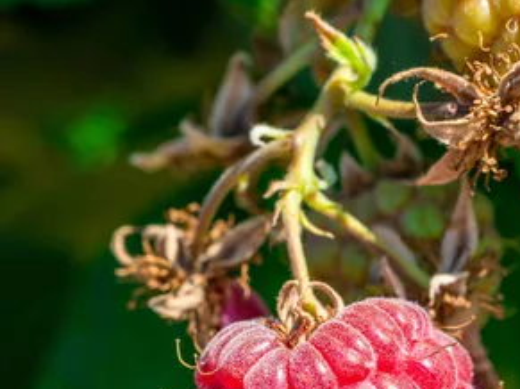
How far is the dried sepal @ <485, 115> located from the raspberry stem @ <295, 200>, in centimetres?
Around 1.5 centimetres.
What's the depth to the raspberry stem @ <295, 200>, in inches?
Around 5.9 inches.
